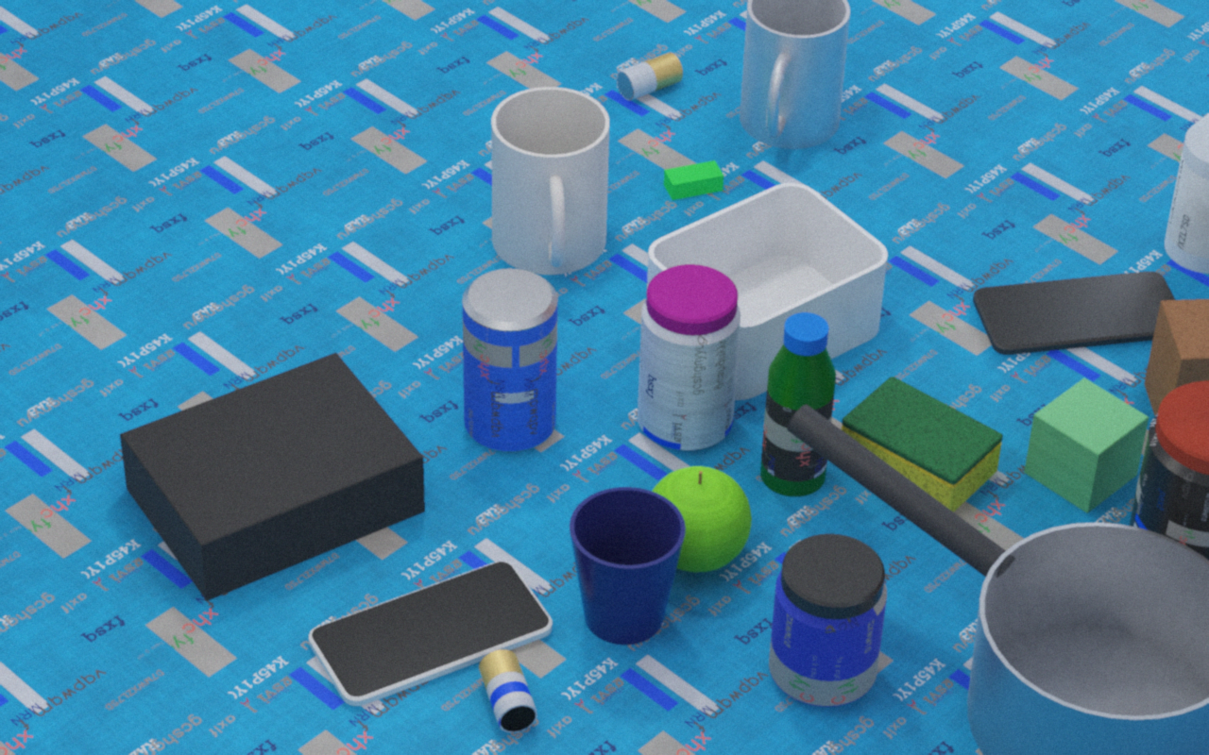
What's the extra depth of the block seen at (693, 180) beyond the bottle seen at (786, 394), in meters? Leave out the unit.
0.30
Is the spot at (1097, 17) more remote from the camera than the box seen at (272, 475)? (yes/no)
Yes.
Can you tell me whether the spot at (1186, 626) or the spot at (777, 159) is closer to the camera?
spot at (1186, 626)
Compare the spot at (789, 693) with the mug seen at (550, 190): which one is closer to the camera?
spot at (789, 693)
